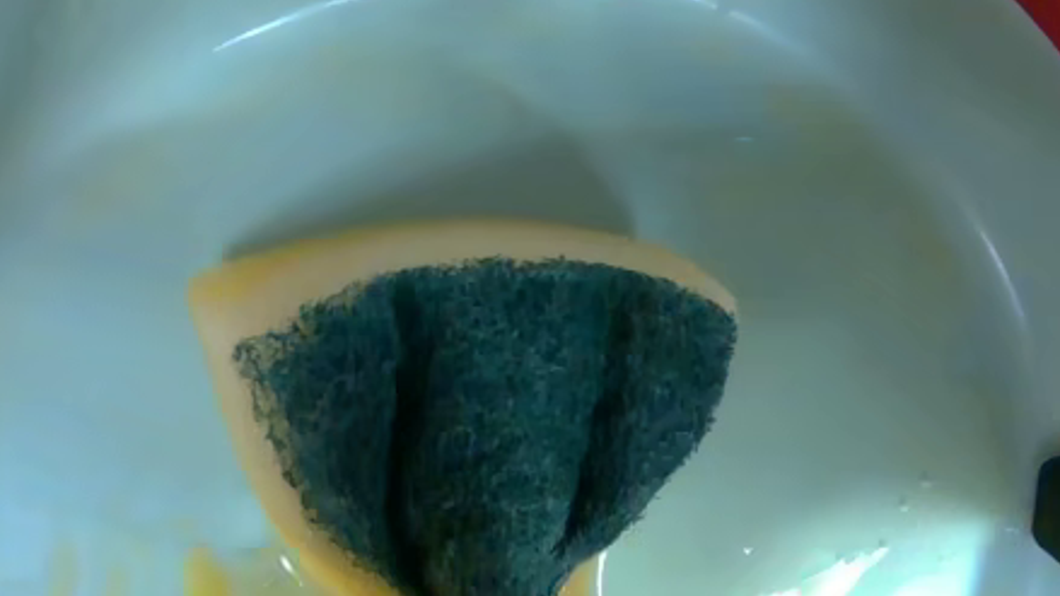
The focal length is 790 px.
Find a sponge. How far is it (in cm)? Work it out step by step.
Location: (479, 387)
Endpoints: (196, 313), (606, 545)
Apparent size = sqrt((606 - 196)^2 + (545 - 313)^2) = 471 px
Real size: about 6.0 cm
Distance = focal length * real size / apparent size = 790 * 6.0 / 471 = 10.1 cm
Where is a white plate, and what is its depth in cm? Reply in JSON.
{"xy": [773, 97], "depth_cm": 10.5}
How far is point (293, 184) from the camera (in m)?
0.097
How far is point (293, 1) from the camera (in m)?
0.093
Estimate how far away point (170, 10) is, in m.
0.089
